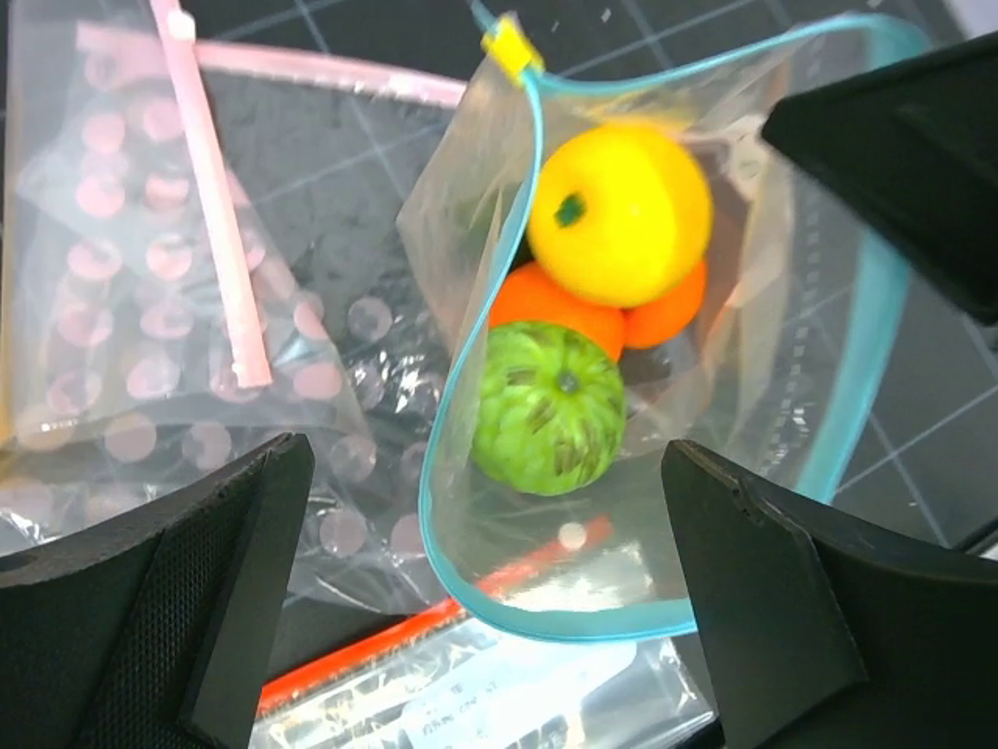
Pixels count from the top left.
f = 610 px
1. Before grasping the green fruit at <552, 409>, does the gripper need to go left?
nope
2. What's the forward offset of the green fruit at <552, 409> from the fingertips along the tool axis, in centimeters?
5.6
